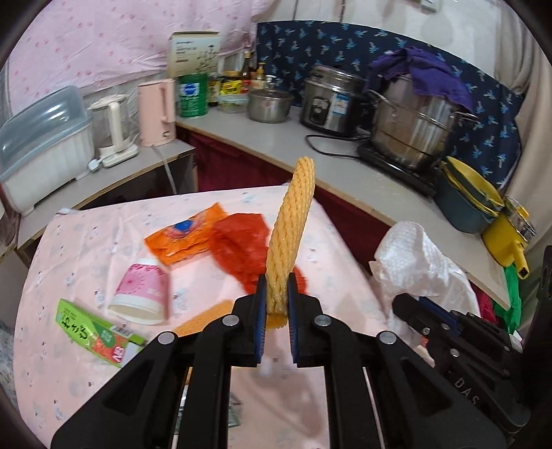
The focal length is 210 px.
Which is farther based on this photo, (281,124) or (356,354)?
(281,124)

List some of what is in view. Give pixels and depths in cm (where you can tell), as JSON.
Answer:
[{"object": "pink table", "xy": [86, 249]}, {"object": "orange snack wrapper", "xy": [186, 233], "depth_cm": 32.8}, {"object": "orange foam net sleeve", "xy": [292, 227]}, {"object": "red plastic bag", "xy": [241, 249], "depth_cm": 28.3}, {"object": "green box", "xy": [92, 333]}, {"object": "pink paper cup", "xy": [143, 294], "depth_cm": 21.2}]

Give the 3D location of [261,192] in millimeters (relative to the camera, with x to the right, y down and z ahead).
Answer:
(-33, -69, 453)

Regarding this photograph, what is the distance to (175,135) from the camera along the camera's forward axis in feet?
2.280

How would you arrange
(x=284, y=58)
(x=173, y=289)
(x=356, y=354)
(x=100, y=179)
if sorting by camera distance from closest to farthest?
(x=356, y=354)
(x=173, y=289)
(x=100, y=179)
(x=284, y=58)

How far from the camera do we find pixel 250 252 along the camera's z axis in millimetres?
281

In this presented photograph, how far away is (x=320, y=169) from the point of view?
1.677ft

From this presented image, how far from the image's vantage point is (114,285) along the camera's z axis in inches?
9.70

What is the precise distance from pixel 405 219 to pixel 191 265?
44.3cm

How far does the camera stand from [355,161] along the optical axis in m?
0.589

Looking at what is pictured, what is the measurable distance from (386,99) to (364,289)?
50.4 centimetres

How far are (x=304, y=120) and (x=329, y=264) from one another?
618mm

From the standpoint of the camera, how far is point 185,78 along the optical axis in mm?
620

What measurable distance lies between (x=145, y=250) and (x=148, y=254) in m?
0.012

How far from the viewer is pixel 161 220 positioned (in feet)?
1.178

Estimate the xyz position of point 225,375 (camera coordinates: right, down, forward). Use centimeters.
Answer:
(-1.6, 4.7, 5.3)

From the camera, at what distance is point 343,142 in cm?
70.3

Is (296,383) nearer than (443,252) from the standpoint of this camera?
Yes
